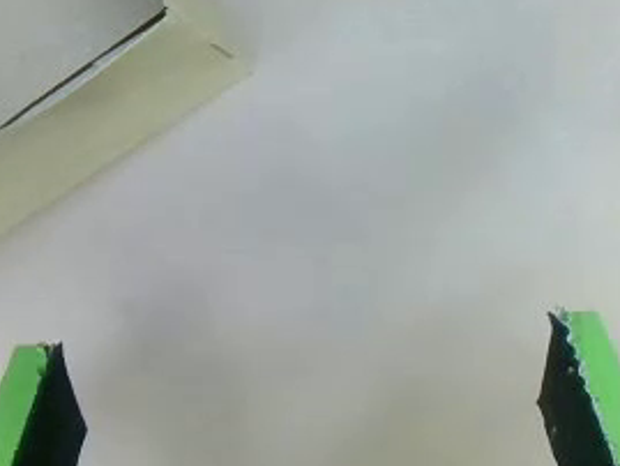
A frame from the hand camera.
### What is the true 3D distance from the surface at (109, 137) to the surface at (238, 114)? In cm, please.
4.0 centimeters.

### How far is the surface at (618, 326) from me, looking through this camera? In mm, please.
232 millimeters.

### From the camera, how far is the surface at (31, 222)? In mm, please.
251 millimeters.

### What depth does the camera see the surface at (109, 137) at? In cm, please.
22.2 centimeters.

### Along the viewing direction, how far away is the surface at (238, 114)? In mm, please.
242 millimeters.

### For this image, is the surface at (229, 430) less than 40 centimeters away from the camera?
Yes.

